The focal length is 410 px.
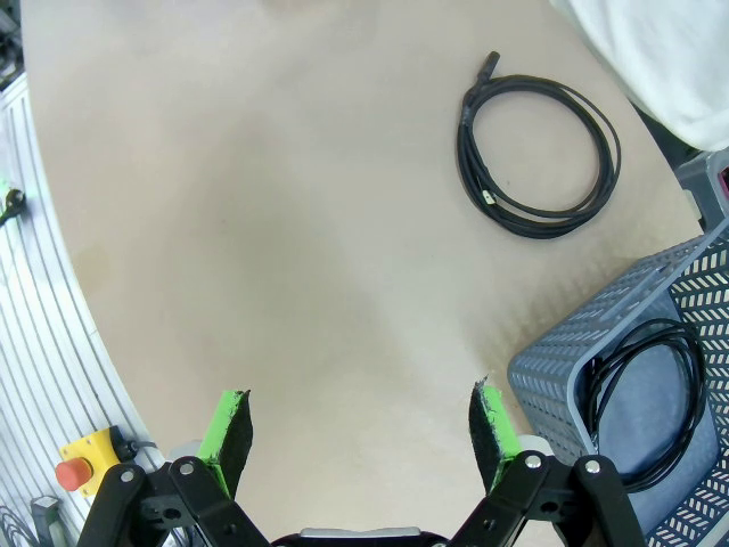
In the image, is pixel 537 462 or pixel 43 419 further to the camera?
pixel 43 419

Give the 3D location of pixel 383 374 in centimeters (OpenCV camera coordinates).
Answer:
(1.5, 7.4, 33.0)

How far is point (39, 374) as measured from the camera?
0.452 metres

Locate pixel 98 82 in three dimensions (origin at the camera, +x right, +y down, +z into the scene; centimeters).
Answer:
(-29.3, -22.1, 34.7)

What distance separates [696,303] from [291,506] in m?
0.426

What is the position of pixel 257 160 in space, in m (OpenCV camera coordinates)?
(-0.094, -0.109, 0.343)

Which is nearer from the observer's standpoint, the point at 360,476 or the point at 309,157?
the point at 360,476

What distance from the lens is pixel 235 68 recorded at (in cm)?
35.2

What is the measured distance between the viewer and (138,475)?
0.274 ft

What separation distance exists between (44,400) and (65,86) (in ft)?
1.397

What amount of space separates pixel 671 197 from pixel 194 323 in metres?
0.498

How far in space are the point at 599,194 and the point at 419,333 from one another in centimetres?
21.9

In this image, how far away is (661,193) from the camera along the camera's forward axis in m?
0.355

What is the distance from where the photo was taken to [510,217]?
33.6 centimetres

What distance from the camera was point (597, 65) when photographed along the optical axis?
36.7cm

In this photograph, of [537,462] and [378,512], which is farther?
[378,512]

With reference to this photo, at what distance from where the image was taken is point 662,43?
28.7cm

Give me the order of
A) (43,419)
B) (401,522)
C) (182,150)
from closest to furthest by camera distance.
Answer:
(401,522)
(182,150)
(43,419)

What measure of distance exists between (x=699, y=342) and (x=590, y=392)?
143mm

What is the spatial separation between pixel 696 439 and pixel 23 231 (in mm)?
938

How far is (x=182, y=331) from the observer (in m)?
0.328

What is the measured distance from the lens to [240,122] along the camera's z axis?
0.346m

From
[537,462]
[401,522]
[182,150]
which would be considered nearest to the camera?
[537,462]
